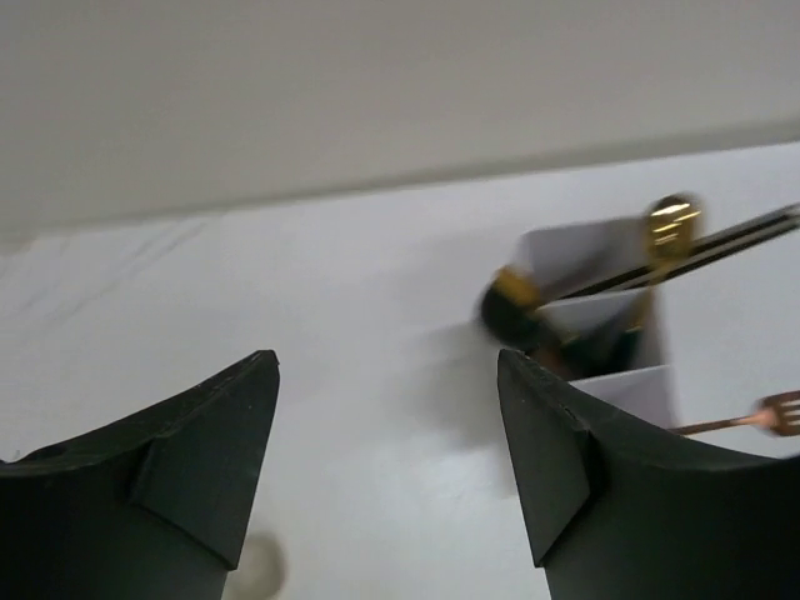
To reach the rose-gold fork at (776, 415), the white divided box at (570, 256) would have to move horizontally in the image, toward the right.
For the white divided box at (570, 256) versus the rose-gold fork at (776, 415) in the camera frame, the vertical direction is up.
